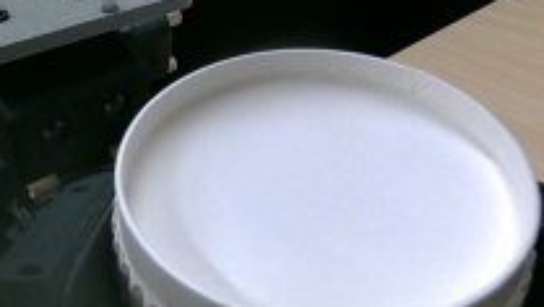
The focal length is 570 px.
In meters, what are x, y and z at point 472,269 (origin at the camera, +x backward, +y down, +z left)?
(-0.067, 0.014, -0.023)

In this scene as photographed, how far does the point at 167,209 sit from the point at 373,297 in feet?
0.085

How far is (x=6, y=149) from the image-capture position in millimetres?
148

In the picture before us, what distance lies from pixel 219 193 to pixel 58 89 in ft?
0.293

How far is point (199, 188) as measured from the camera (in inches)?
2.81

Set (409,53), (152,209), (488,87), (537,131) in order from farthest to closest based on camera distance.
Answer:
(409,53), (488,87), (537,131), (152,209)

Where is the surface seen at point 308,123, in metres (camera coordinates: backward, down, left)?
(-0.082, -0.004, -0.005)

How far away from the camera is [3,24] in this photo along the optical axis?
0.135 meters

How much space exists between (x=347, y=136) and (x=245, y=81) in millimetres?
18

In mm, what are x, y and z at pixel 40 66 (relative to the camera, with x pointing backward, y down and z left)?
(-144, -22, 59)

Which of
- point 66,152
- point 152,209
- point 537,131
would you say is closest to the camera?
point 152,209

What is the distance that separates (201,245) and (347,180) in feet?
0.073

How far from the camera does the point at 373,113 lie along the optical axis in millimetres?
85

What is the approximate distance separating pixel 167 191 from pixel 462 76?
41.3cm

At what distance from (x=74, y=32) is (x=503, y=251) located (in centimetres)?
10.9

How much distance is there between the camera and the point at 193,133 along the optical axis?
0.078m

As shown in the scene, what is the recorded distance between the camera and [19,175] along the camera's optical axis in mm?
152

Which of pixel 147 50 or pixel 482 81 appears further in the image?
pixel 482 81

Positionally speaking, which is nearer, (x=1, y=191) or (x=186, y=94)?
(x=186, y=94)

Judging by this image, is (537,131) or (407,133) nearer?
(407,133)

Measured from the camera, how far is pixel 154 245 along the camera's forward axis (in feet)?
0.209

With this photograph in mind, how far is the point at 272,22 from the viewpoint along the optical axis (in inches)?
45.17

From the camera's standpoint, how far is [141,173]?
72mm
